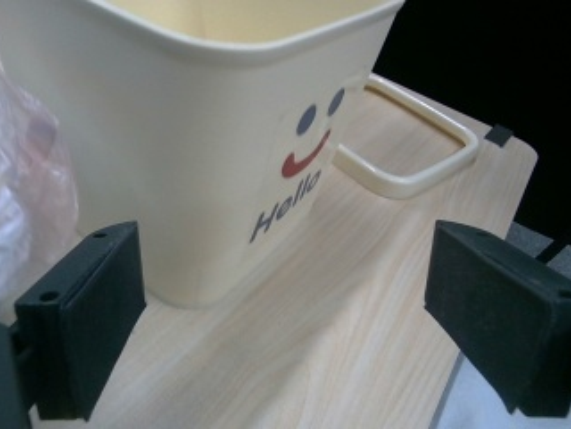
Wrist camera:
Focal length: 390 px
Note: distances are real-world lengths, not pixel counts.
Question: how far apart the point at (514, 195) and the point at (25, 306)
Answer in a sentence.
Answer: The distance separating the point at (514, 195) and the point at (25, 306) is roughly 399mm.

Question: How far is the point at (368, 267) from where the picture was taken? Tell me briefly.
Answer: The point at (368, 267) lies at roughly 261mm from the camera.

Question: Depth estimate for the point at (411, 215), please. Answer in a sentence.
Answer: Looking through the camera, the point at (411, 215) is about 311mm away.

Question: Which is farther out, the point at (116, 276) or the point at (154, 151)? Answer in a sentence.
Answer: Comparing the point at (116, 276) with the point at (154, 151), the object at greater depth is the point at (154, 151).

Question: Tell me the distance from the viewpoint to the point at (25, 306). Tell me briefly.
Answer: The point at (25, 306) appears at a camera distance of 59mm.

